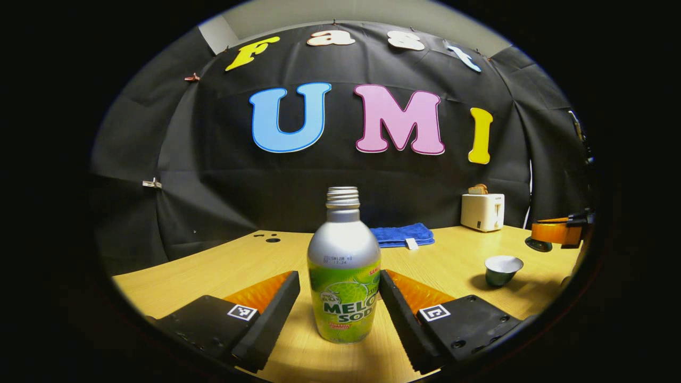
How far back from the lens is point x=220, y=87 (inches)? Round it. 20
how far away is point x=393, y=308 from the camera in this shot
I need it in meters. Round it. 0.09
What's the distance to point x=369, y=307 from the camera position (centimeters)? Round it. 12
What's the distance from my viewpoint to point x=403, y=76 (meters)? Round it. 0.50
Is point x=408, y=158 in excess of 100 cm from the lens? no
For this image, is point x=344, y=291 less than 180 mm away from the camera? yes
